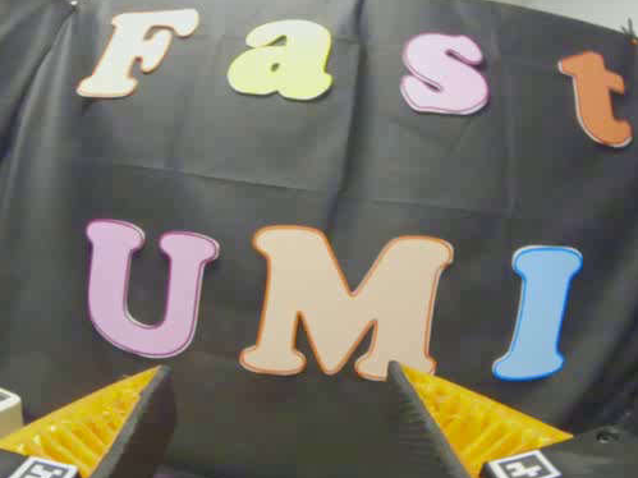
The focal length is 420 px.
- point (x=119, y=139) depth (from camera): 812mm
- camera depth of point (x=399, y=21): 831mm
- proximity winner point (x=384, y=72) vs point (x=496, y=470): point (x=496, y=470)
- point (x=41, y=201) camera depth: 793mm
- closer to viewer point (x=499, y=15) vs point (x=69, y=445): point (x=69, y=445)
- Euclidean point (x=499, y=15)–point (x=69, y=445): 1127mm
